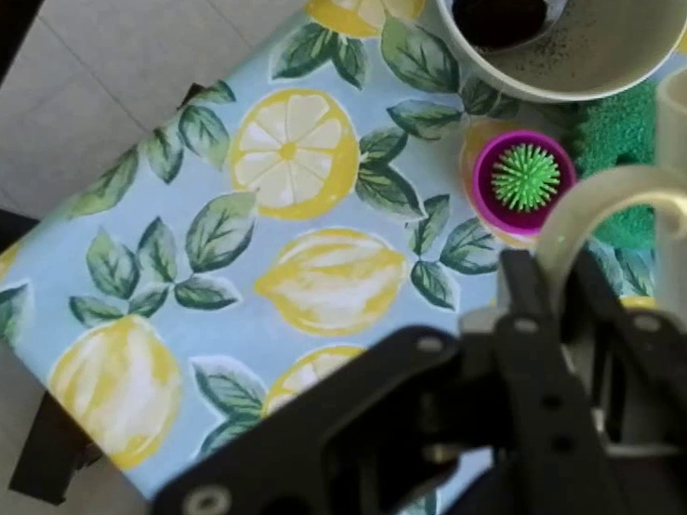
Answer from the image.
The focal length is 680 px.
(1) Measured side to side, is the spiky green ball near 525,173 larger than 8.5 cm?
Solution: no
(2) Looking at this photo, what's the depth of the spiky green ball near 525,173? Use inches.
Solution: 15.0 in
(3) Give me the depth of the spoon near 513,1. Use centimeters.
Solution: 40.2 cm
